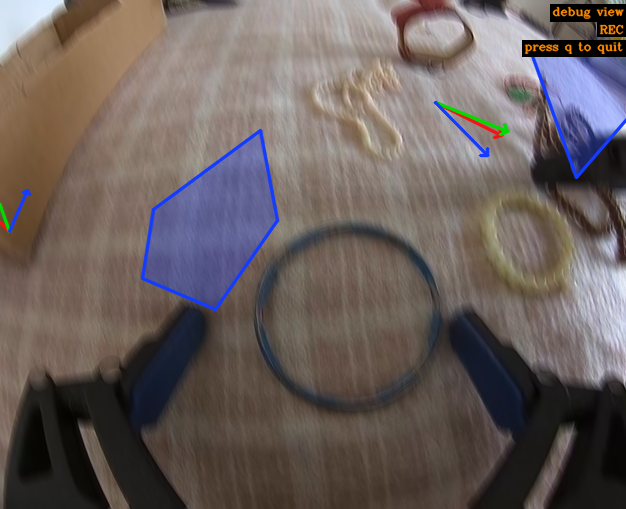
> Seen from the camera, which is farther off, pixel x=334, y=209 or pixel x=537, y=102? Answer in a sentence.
Of pixel x=334, y=209 and pixel x=537, y=102, the more remote from the camera is pixel x=537, y=102.
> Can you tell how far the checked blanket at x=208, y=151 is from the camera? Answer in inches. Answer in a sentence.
The distance from the camera to the checked blanket at x=208, y=151 comes out to 5.3 inches.
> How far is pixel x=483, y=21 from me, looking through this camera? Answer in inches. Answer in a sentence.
Measured from the camera, pixel x=483, y=21 is 10.0 inches away.
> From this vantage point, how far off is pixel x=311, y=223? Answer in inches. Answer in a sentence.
The z-distance from the camera to pixel x=311, y=223 is 4.7 inches.
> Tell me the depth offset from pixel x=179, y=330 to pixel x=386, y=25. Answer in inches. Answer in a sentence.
Subtracting the depth of pixel x=179, y=330 from that of pixel x=386, y=25 gives 4.8 inches.
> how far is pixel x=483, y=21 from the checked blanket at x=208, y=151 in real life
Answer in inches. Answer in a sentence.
The distance from the checked blanket at x=208, y=151 to pixel x=483, y=21 is 15.6 inches.
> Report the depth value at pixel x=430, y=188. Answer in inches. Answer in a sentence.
Pixel x=430, y=188 is at a depth of 5.1 inches.
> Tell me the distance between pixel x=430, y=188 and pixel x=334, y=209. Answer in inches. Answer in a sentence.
As the crow flies, pixel x=430, y=188 to pixel x=334, y=209 is 1.9 inches.
